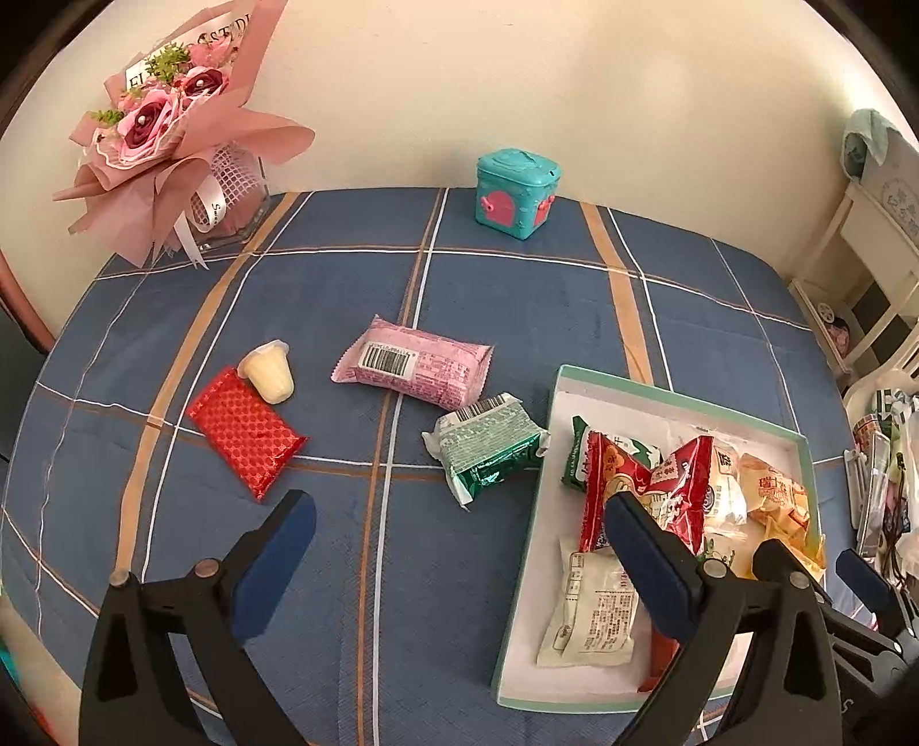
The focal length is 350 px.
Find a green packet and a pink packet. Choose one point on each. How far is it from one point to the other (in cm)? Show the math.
Green packet: at (489, 448), depth ≈ 20.5 cm
Pink packet: at (420, 368), depth ≈ 24.0 cm
Gap across the image ≈ 6.6 cm
Depth gap = 24.0 - 20.5 = 3.5 cm
Straight-line distance = sqrt(gap across the image^2 + depth gap^2) = sqrt(6.6^2 + 3.5^2) = 7.5 cm
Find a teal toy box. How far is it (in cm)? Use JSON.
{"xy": [517, 193], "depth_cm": 32.2}
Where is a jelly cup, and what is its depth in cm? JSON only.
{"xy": [267, 379], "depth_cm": 23.8}
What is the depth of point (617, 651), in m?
0.163
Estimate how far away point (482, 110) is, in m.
0.339
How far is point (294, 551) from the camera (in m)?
0.087
